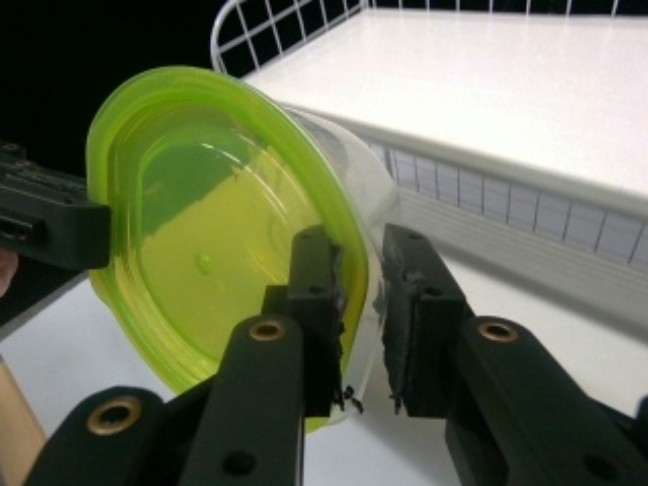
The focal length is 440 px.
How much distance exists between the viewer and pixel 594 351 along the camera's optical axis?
1.030 feet

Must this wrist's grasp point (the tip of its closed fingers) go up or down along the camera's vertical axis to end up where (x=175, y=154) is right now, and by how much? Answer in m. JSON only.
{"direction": "up", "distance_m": 0.037}

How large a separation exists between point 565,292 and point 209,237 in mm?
306

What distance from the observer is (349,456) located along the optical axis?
311mm

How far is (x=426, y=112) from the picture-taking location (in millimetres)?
236

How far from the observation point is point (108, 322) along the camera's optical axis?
455 mm

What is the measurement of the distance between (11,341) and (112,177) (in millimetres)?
423

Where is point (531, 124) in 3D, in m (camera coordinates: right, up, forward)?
(0.097, 0.055, 0.207)

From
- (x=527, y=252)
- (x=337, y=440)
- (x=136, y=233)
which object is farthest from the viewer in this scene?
(x=527, y=252)

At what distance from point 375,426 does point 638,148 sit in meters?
0.24

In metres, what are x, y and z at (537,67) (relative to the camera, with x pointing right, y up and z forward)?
(0.119, 0.098, 0.247)

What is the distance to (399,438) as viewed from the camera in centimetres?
31.2

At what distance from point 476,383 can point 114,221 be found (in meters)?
0.15

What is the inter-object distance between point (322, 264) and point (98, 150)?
4.58 inches

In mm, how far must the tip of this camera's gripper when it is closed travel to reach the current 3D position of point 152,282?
99

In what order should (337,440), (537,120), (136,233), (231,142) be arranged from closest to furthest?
1. (231,142)
2. (136,233)
3. (537,120)
4. (337,440)

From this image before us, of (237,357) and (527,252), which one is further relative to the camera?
(527,252)

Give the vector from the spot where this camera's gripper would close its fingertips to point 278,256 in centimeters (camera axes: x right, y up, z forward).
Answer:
(-2.0, 0.2, 2.5)

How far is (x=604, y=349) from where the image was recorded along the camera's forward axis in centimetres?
31.4

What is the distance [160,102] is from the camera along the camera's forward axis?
0.14 m

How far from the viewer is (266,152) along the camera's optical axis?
127 millimetres

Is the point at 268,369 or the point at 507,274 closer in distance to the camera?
the point at 268,369

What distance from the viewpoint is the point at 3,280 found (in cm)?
17.2

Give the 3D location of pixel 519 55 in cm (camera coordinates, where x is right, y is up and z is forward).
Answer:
(11.5, 11.1, 26.2)

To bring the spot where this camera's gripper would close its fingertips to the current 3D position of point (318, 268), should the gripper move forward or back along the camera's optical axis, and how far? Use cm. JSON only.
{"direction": "back", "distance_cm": 2.6}

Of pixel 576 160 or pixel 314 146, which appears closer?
pixel 314 146

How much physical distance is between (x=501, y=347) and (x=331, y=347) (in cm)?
2.7
